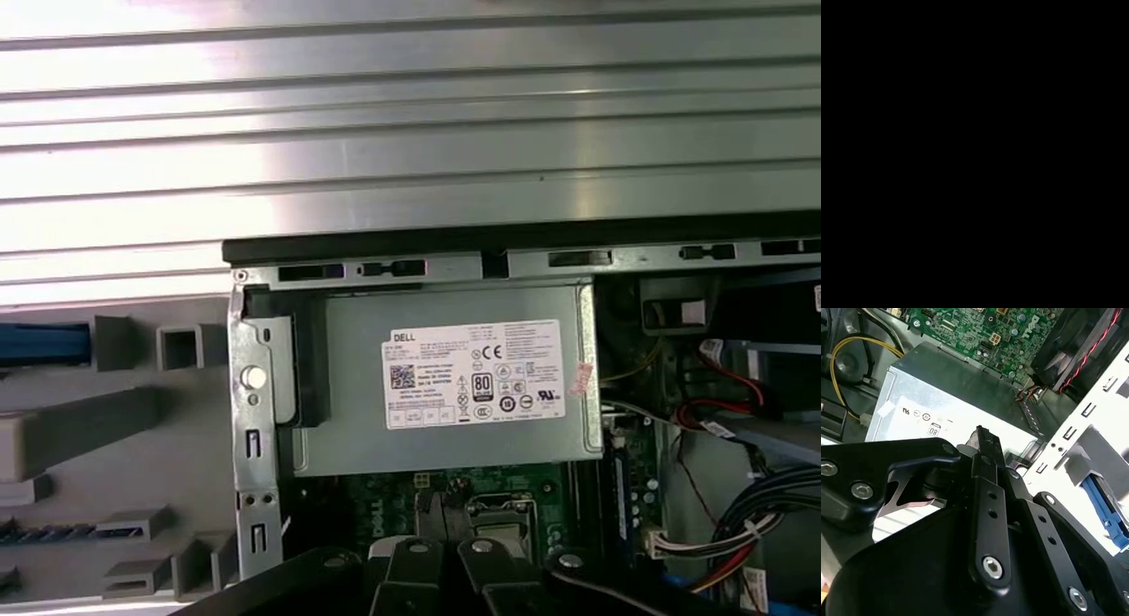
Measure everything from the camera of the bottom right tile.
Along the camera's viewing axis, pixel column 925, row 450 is 10.8 cm out.
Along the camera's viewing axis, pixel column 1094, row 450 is 35.5 cm out.
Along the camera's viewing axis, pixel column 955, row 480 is 11.5 cm out.
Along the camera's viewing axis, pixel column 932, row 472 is 10.9 cm out.
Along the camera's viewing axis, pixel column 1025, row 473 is 22.3 cm out.
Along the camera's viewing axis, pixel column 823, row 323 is 29.2 cm out.
